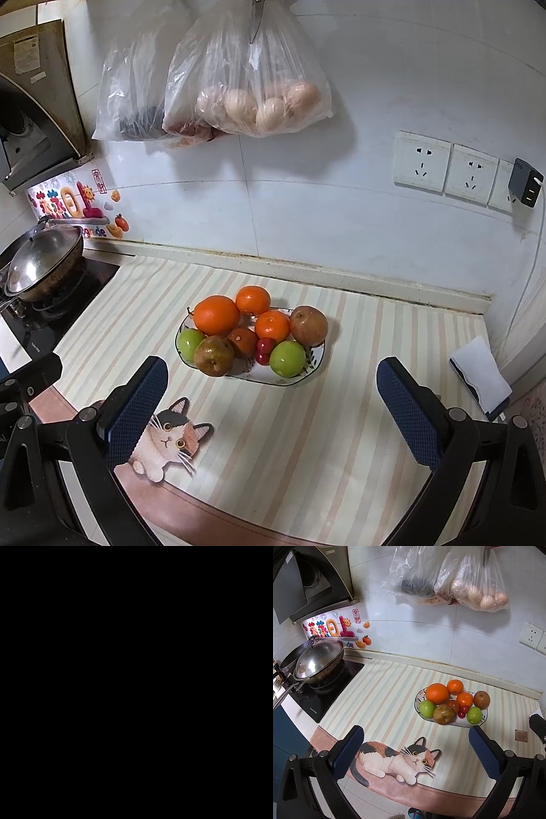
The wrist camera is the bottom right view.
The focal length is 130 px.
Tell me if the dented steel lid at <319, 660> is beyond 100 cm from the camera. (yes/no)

no

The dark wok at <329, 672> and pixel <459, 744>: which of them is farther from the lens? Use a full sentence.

Of the dark wok at <329, 672> and pixel <459, 744>, the one sitting further away is the dark wok at <329, 672>.

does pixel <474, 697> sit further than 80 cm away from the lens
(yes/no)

no

